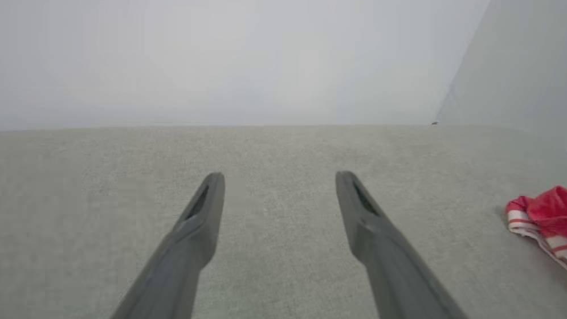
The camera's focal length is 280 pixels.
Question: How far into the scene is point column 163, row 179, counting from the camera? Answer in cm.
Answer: 26 cm

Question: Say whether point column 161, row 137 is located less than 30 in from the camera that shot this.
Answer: yes

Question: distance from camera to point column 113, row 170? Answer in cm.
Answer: 26 cm

